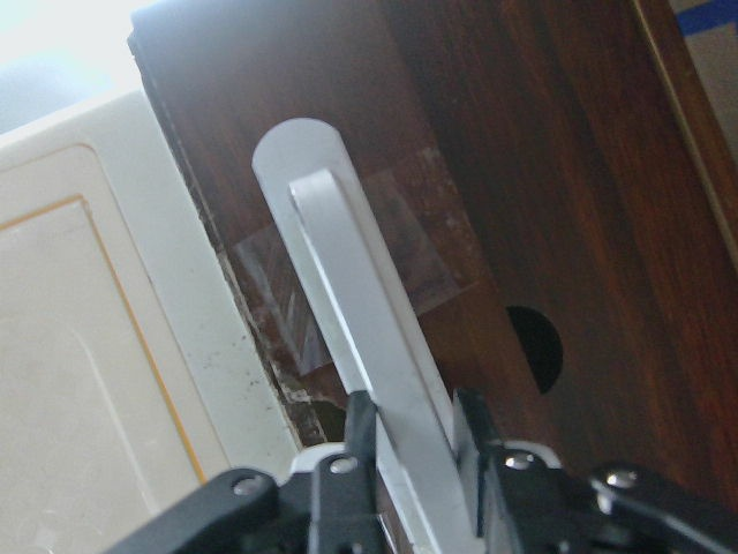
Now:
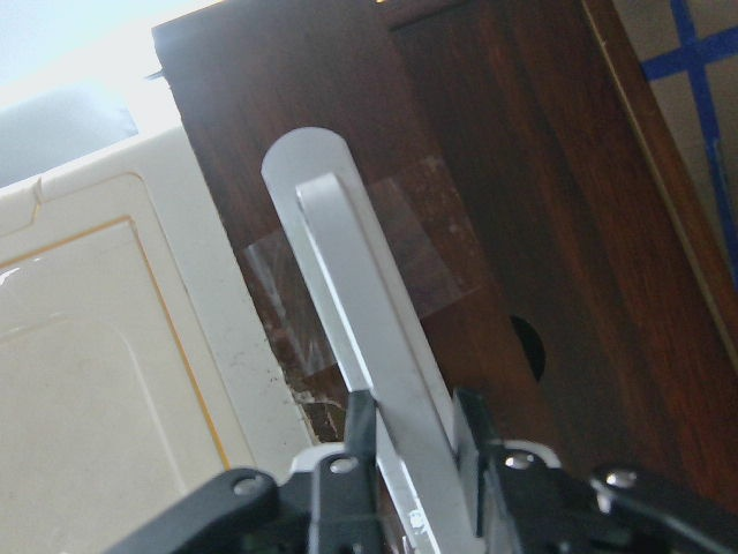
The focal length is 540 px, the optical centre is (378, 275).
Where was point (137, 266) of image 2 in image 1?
[93, 253]
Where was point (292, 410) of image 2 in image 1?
[276, 416]
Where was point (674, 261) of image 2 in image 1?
[708, 244]
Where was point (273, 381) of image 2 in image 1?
[254, 384]
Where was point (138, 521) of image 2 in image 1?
[104, 543]
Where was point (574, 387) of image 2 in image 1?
[595, 387]
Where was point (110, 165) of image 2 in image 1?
[56, 135]
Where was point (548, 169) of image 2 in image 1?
[568, 138]
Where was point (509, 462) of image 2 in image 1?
on the gripper
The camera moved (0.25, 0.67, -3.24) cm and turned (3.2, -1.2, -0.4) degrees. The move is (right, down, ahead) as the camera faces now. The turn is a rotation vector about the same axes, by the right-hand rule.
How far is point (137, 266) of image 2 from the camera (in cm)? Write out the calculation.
Same point in image 1: (93, 253)
Lens distortion: small
Without the rotation = (93, 253) rotated by (-3.2, 1.2, 0.4) degrees = (108, 281)
Shift in x = 108 - 137 = -29 px
Pixels from centre = 108 - 378 = -270 px
Depth = (focal length * move right - pixels from centre * move ahead) / shift = (540 * 0.25 - (-270) * (-3.24)) / (-29) = (135 - 874.8) / (-29) = -739.8 / (-29) = 25.5 cm
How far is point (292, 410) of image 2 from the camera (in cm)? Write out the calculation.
Same point in image 1: (276, 416)
Lens distortion: small
Without the rotation = (276, 416) rotated by (-3.2, 1.2, 0.4) degrees = (285, 447)
Shift in y = 447 - 410 = 37 px
Pixels from centre = 447 - 275 = 172 px
Depth = (focal length * move down - pixels from centre * move ahead) / shift = (540 * 0.67 - 172 * (-3.24)) / 37 = (361.8 - (-557.28)) / 37 = 919.08 / 37 = 24.8 cm
